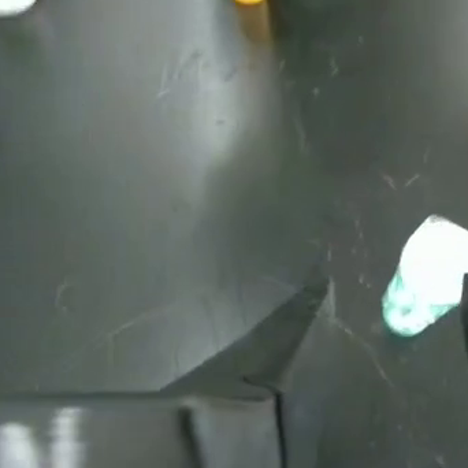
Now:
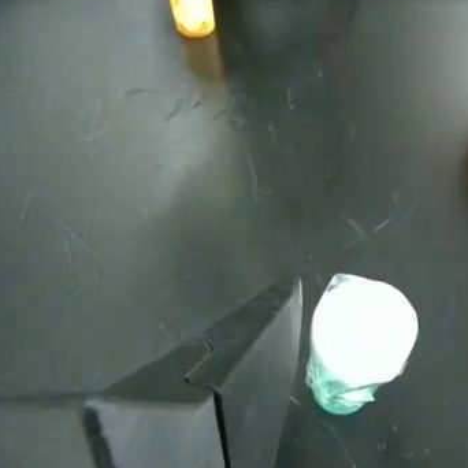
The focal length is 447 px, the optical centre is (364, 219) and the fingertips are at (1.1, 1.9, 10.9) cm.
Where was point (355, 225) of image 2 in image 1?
[389, 180]
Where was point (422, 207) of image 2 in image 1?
[449, 166]
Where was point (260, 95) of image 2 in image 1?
[306, 58]
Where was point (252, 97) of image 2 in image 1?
[299, 61]
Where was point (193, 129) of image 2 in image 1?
[247, 90]
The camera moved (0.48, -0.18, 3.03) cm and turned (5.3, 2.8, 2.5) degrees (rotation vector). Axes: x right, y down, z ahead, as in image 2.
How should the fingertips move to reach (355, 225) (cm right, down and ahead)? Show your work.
In image 1: (389, 180)
Lens distortion: small, but the parallax is too slight for a reliable depth
Depth ≈ 19.6 cm
Right of the camera = (x - centre x) · depth / focal length = (355 - 364) · 19.6 / 447 = -0.4 cm
Down from the camera = (y - centre y) · depth / focal length = (225 - 219) · 19.6 / 447 = 0.3 cm
Offset = (right, down, depth) - fingertips = (-0.4, 0.3, 19.6) - (1.1, 1.9, 10.9) = (-1.5, -1.6, 8.7) cm
Between the fingers? no
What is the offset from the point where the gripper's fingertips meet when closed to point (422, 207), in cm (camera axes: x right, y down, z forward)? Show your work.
In image 1: (449, 166)
Lens distortion: small
With the camera's turn undone = (449, 166) rotated by (-5.3, -2.8, -2.5) degrees = (425, 205)
Shift in x = 425 - 422 = 3 px, too small to triangulate
Depth ≈ 20.6 cm
Right of the camera = (x - centre x) · depth / focal length = (422 - 364) · 20.6 / 447 = 2.7 cm
Down from the camera = (y - centre y) · depth / focal length = (207 - 219) · 20.6 / 447 = -0.6 cm
Offset = (right, down, depth) - fingertips = (2.7, -0.6, 20.6) - (1.1, 1.9, 10.9) = (1.6, -2.5, 9.7) cm
Between the fingers? no
